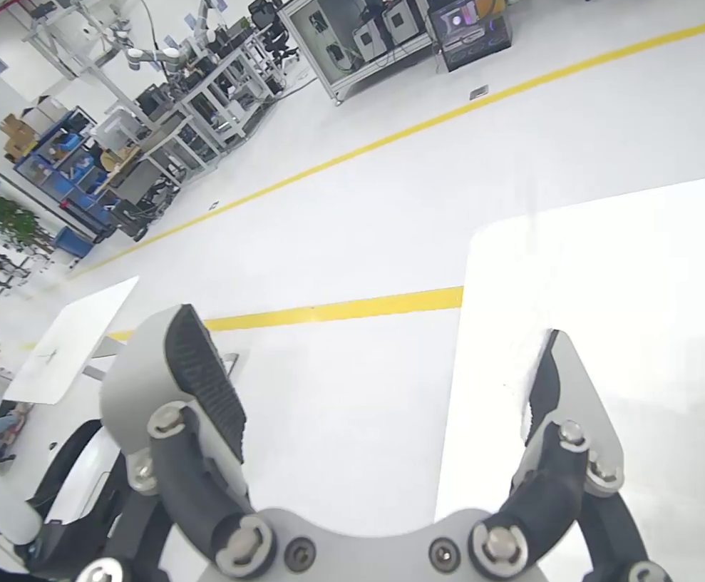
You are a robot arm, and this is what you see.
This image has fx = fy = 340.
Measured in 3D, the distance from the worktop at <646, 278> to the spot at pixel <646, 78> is 1.9 m.
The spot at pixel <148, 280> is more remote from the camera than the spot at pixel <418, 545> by 3.4 m.
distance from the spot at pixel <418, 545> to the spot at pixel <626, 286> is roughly 0.5 m
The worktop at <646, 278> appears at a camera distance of 0.4 m.
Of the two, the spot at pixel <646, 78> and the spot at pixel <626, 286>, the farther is the spot at pixel <646, 78>.
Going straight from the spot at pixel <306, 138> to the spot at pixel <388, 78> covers 1.0 m.
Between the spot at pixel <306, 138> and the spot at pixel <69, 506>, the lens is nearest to the spot at pixel <69, 506>.
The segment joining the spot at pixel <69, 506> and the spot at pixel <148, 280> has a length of 2.5 m.
